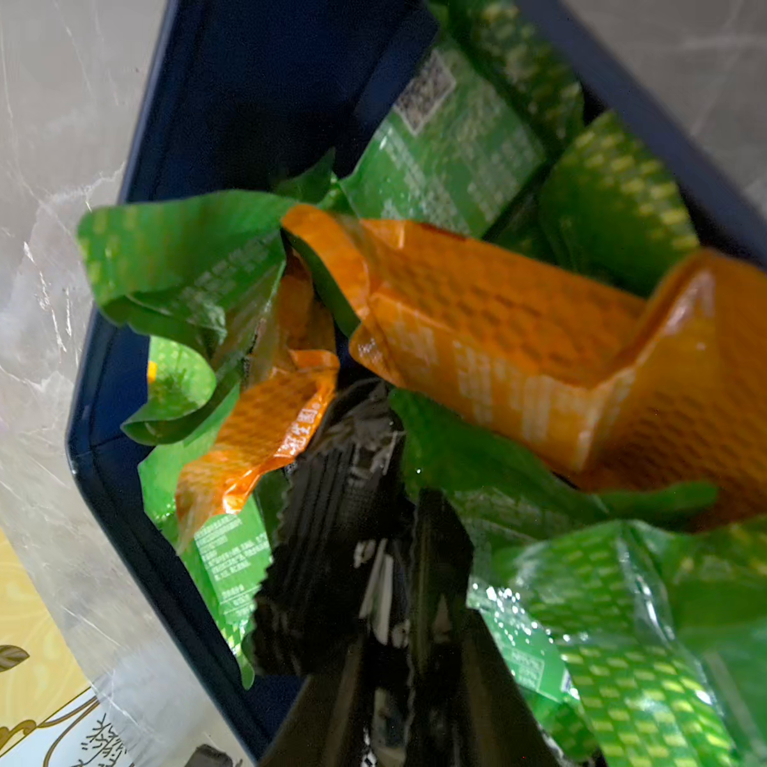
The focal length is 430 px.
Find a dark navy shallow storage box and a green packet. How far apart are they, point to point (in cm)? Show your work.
Dark navy shallow storage box: at (280, 81), depth ≈ 9.5 cm
Green packet: at (454, 155), depth ≈ 9.6 cm
Difference across the image ≈ 4.1 cm
Depth difference = 9.6 - 9.5 = 0.1 cm
Straight-line distance = √(difference across the image² + depth difference²) = √(4.1² + 0.1²) = 4.1 cm
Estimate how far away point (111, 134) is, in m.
0.18
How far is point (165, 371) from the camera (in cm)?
11.6
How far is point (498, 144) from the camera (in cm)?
9.4
